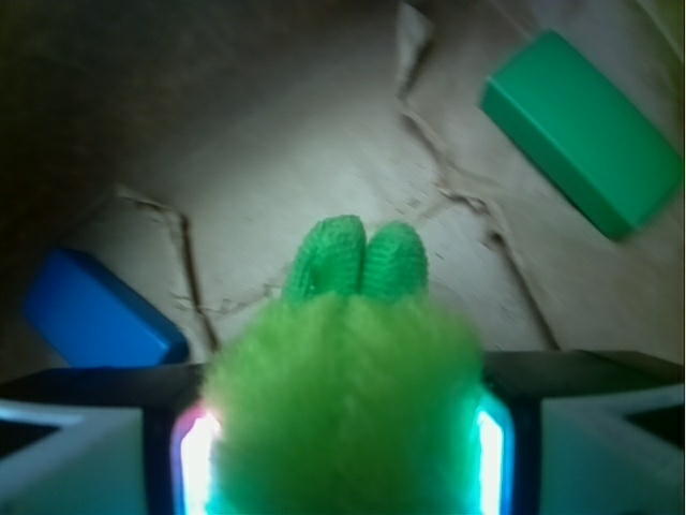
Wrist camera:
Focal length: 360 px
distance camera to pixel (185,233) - 146 mm
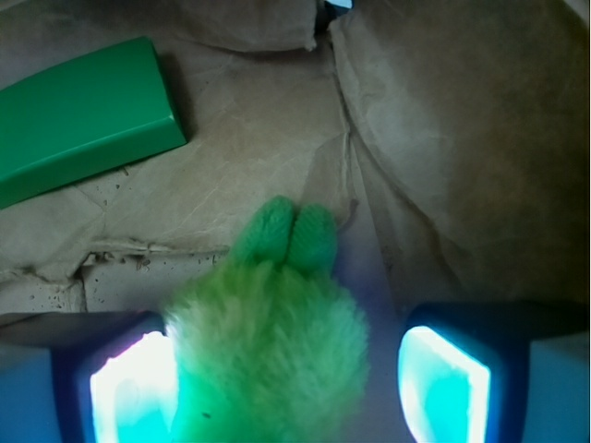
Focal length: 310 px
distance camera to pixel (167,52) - 99 mm
